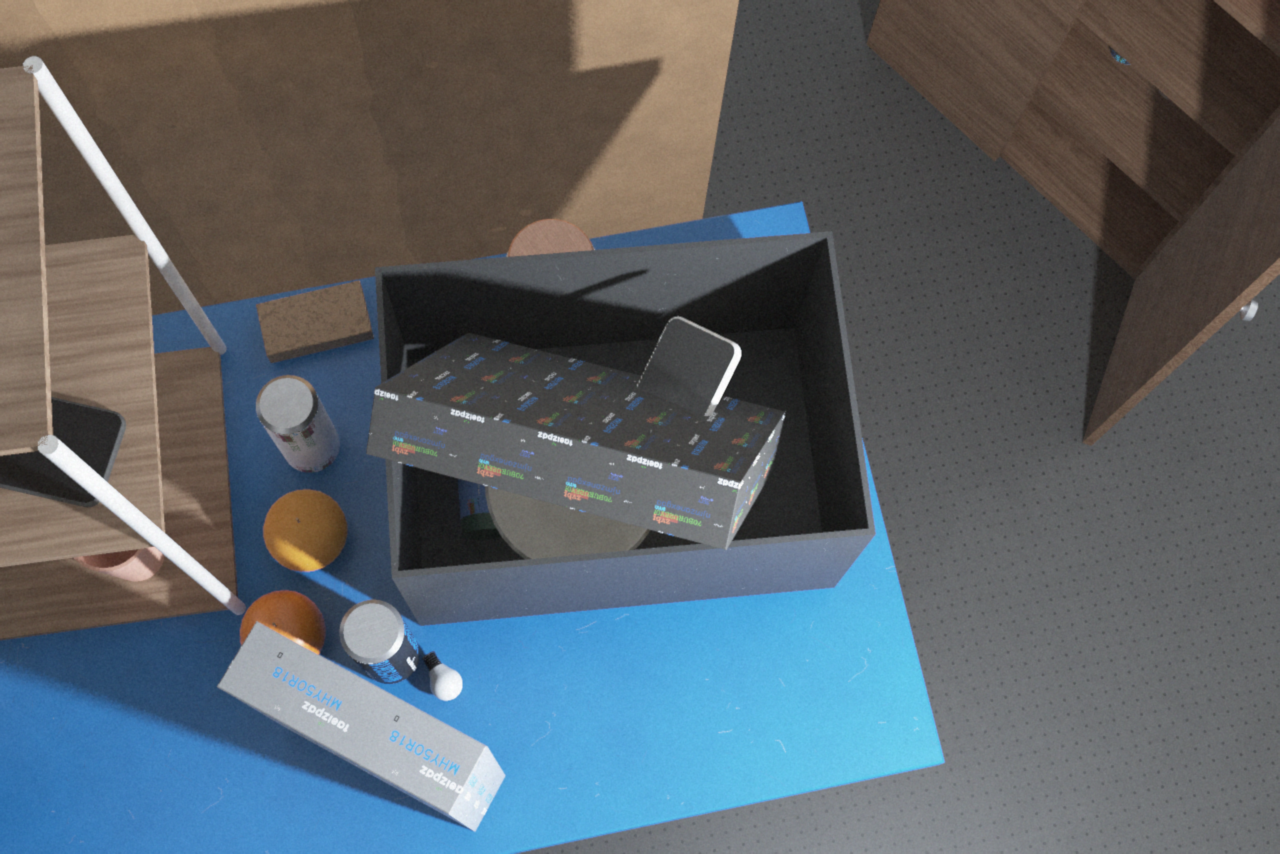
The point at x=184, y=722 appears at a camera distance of 1.4 m.
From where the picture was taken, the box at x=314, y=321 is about 1.5 m away.
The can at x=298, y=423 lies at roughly 1.4 m from the camera.
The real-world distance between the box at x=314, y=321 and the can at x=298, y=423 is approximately 0.2 m.
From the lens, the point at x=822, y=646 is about 1.4 m away.
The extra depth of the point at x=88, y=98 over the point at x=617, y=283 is 0.3 m.
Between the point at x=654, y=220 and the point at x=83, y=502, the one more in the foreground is the point at x=83, y=502.
